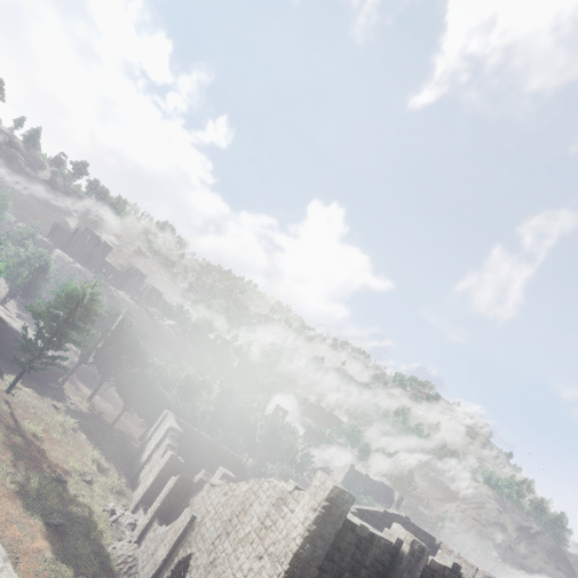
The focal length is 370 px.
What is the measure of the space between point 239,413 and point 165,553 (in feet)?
161

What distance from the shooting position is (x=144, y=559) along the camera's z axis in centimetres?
2198

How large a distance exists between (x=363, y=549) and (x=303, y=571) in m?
2.99

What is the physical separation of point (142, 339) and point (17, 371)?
14.9m

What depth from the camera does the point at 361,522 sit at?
15.0 m

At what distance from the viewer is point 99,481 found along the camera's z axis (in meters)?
28.5

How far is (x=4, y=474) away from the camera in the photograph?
2062 centimetres

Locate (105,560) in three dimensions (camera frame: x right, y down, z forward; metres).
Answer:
(-11.51, 17.08, 21.14)

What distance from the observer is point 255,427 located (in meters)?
70.6

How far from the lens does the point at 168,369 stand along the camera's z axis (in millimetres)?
50437

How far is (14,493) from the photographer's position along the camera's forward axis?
20088 mm

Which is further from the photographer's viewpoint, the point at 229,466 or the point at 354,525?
the point at 229,466

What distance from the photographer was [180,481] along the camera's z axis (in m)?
25.4

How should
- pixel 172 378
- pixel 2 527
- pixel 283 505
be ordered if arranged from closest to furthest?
pixel 283 505, pixel 2 527, pixel 172 378

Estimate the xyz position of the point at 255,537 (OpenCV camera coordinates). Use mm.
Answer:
(-1554, 11410, 15812)

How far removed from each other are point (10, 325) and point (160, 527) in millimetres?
25285

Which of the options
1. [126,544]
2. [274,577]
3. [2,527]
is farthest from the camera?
[126,544]

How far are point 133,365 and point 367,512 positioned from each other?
119ft

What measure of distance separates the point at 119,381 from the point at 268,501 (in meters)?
34.8

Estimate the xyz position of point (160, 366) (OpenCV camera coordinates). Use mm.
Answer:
(-18266, 11302, 50194)

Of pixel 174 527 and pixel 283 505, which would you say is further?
pixel 174 527

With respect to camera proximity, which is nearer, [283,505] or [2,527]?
[283,505]

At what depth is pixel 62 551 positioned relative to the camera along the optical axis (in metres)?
19.2
